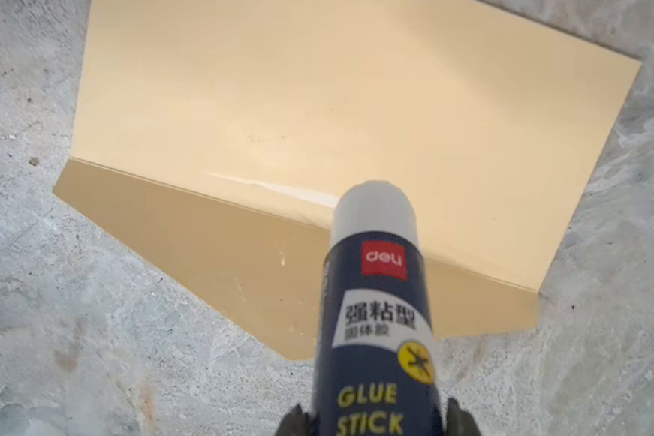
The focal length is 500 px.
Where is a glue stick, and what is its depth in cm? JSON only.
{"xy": [376, 372], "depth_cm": 8.9}
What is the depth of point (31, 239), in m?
0.224
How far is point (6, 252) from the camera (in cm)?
22.5
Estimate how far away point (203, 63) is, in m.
0.207
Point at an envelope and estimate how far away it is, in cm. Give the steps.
Position in the image: (310, 61)
Edges: (82, 67), (559, 245)
Size in pixels = sqrt((559 - 82)**2 + (245 - 67)**2) = 509 px
Real size ~ 22.0 cm
Distance from the camera = focal length * real size / size in pixels = 500 * 22.0 / 509 = 21.6 cm
